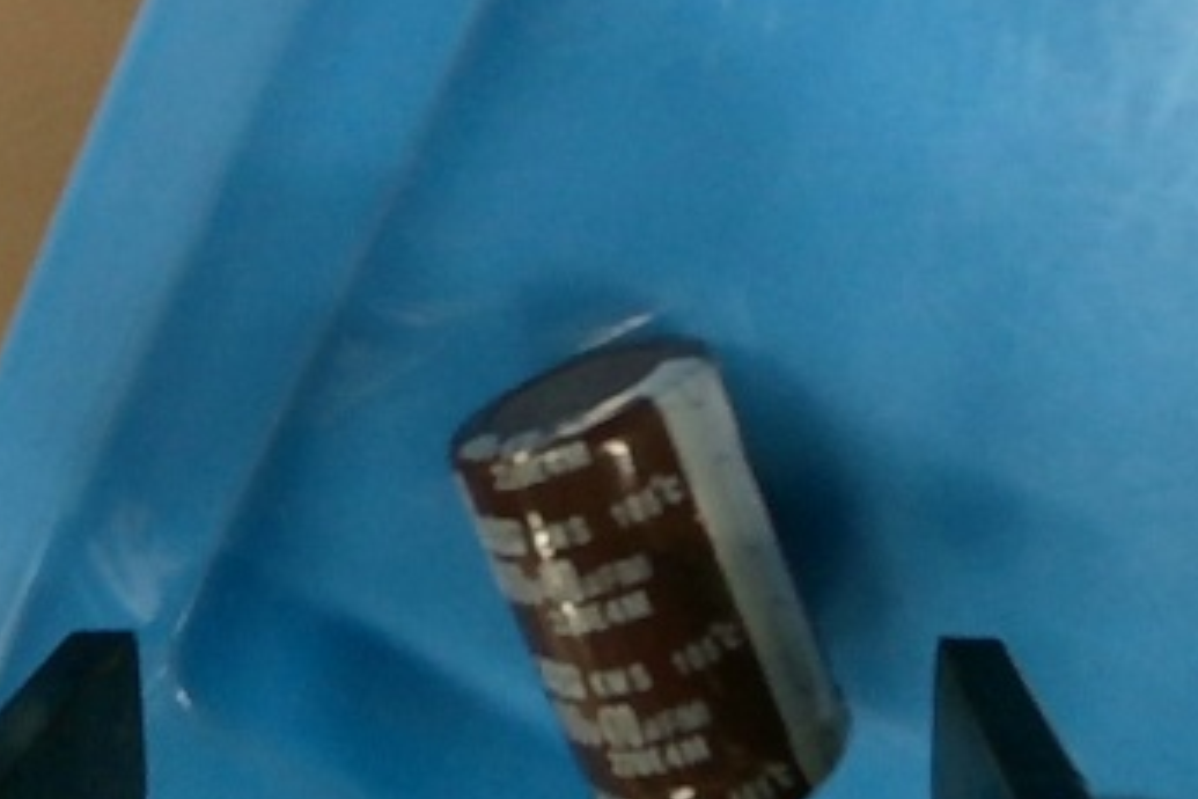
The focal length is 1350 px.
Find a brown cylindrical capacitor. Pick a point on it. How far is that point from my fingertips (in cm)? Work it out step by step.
Where the fingertips would meet: at (537, 711), depth ≈ 16.4 cm
Brown cylindrical capacitor: at (654, 637), depth ≈ 13.0 cm
Forward = object depth - fingertip depth = 13.0 - 16.4 = -3.4 cm
Right of the fingertips ≈ 1.3 cm
Down from the fingertips ≈ -2.0 cm
Distance = √(forward² + right² + down²) = √((-3.4)² + 1.3² + (-2.0)²) = 4.2 cm
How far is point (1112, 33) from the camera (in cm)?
14.0
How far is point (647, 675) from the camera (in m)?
0.131
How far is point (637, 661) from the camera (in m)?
0.131
